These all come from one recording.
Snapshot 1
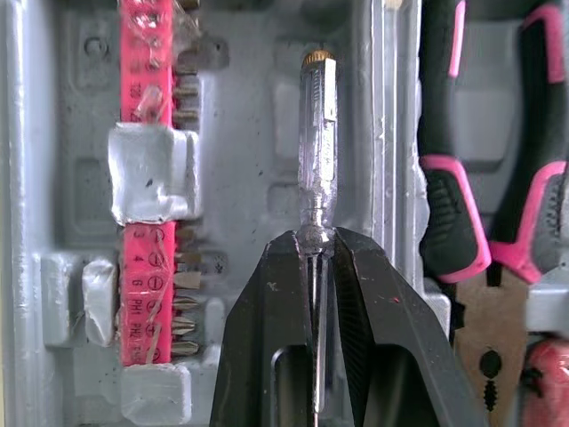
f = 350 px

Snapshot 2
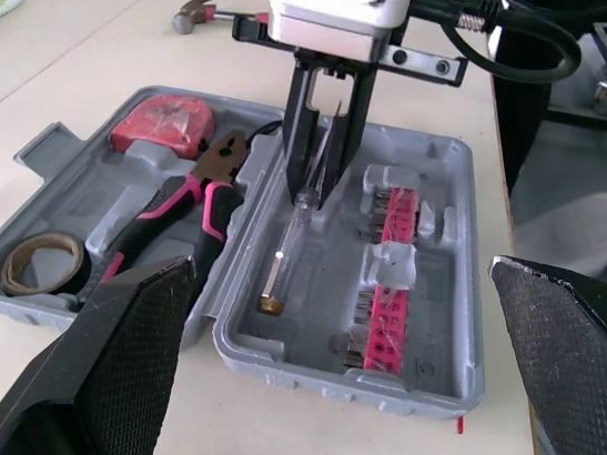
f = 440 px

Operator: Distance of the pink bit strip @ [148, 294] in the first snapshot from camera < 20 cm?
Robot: yes
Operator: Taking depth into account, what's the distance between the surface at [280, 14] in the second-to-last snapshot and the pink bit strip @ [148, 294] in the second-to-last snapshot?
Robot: approx. 10.6 cm
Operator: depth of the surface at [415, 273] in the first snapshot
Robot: approx. 11.8 cm
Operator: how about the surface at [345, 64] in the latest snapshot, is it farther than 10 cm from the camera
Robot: yes
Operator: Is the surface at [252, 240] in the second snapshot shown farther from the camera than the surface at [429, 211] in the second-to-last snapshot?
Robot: yes
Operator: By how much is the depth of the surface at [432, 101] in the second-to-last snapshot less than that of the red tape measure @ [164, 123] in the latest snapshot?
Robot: 18.0 cm
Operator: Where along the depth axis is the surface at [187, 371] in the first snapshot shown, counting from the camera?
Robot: approx. 11.5 cm
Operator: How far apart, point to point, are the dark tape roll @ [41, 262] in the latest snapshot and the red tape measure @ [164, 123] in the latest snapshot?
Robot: approx. 12.1 cm
